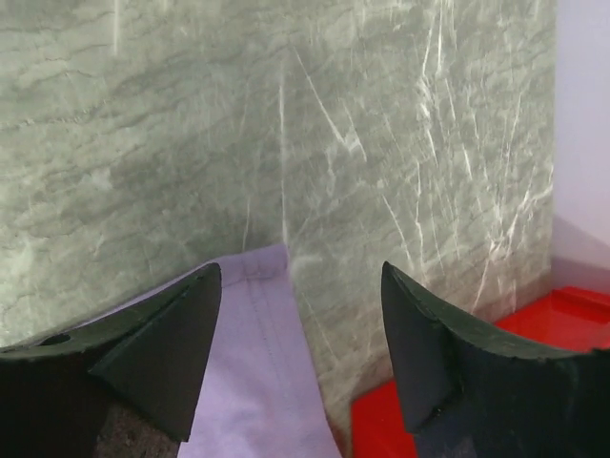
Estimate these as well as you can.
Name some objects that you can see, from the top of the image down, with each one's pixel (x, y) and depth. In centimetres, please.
1. red plastic container: [575, 319]; 27.9 cm
2. purple cloth: [259, 397]; 19.7 cm

